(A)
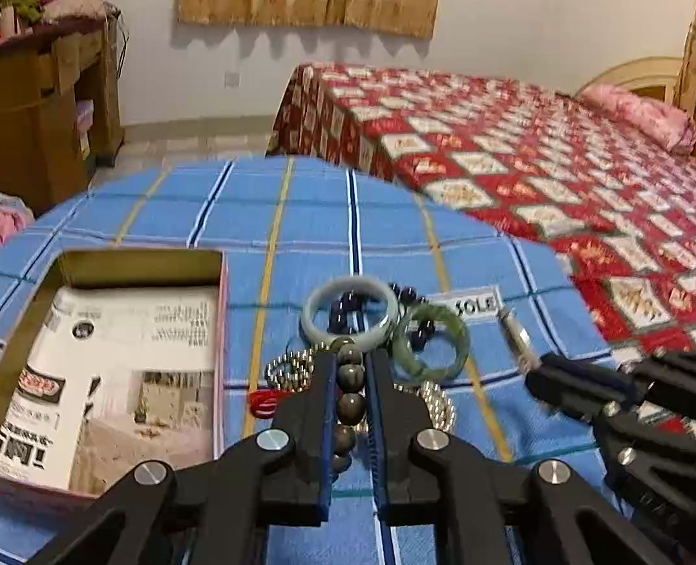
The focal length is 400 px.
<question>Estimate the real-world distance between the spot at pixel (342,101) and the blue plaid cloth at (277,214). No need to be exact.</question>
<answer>That's roughly 61 cm.</answer>
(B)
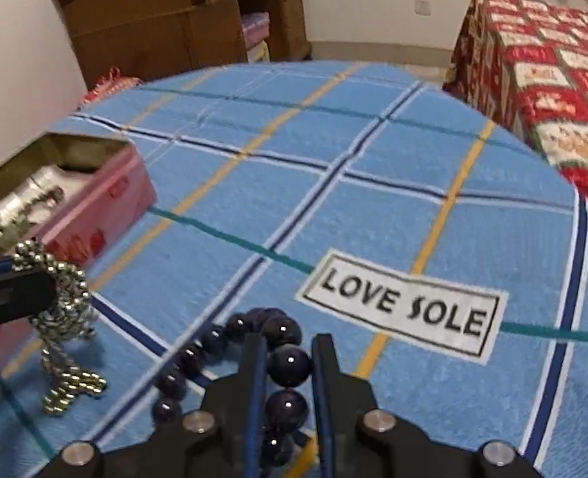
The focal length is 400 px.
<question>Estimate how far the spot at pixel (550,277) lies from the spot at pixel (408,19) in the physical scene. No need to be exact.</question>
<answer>Approximately 217 cm.</answer>
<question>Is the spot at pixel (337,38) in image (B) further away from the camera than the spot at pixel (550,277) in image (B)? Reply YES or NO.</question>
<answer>YES</answer>
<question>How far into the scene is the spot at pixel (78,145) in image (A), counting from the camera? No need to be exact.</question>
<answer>Roughly 115 cm from the viewpoint.</answer>
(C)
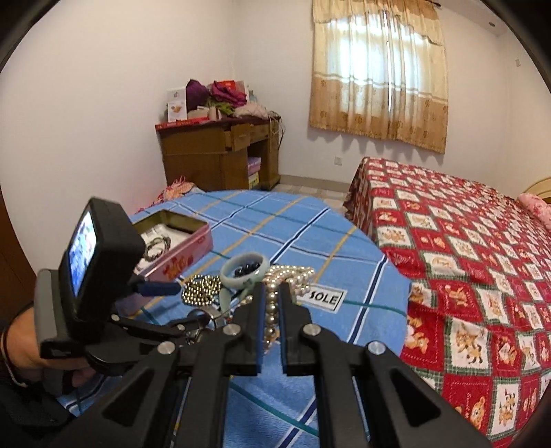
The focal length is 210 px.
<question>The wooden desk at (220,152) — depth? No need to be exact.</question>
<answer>Estimated at 125 cm.</answer>
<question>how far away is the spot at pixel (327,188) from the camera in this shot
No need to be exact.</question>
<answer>Roughly 230 cm from the viewpoint.</answer>
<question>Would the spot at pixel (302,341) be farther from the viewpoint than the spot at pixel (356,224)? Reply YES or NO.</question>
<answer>NO</answer>
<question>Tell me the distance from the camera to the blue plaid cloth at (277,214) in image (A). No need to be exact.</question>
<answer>Its depth is about 41 cm.</answer>
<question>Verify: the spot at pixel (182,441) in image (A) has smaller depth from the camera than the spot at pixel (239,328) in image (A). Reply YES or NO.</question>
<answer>YES</answer>
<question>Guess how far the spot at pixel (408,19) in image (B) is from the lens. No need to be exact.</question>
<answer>Around 187 cm.</answer>
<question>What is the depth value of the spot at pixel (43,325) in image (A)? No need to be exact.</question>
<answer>Close to 24 cm.</answer>
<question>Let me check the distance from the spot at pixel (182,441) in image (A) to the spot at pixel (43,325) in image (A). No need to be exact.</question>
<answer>Close to 15 cm.</answer>
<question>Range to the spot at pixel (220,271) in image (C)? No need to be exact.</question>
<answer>Its depth is about 29 cm.</answer>
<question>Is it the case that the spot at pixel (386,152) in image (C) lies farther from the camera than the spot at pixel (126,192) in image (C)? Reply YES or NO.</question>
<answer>YES</answer>
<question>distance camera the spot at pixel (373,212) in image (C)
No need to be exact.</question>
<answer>54 cm, roughly.</answer>
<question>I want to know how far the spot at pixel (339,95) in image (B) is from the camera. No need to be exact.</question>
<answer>Around 34 cm.</answer>
